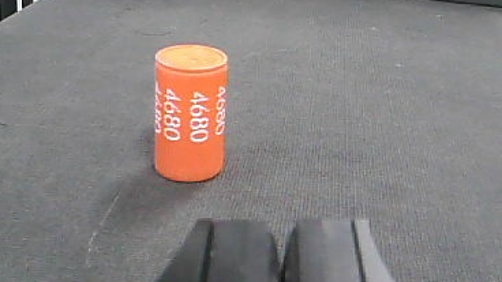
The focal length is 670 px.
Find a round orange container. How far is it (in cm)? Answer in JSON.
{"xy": [190, 71], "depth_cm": 41.3}
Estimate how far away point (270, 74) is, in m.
0.634
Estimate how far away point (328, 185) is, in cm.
45.1
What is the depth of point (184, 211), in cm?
40.8
